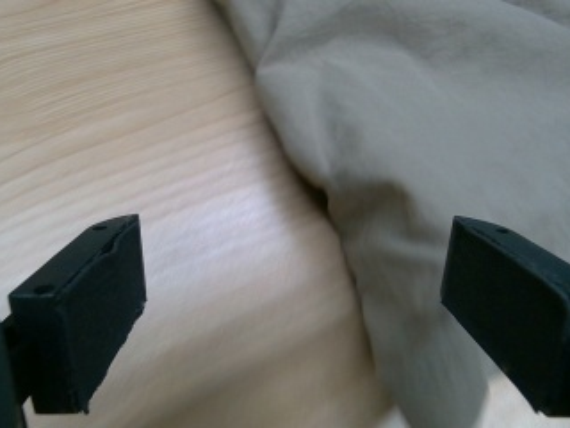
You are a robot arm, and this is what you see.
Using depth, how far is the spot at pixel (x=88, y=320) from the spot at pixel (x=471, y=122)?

Roughly 7.9 in.

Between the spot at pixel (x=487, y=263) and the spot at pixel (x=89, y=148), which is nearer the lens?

The spot at pixel (x=487, y=263).

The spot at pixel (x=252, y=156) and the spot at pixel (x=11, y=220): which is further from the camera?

The spot at pixel (x=252, y=156).

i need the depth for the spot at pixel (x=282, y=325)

Roughly 5.4 in.

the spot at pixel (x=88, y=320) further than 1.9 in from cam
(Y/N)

Y.

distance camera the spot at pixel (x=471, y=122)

Roughly 8.0 in.

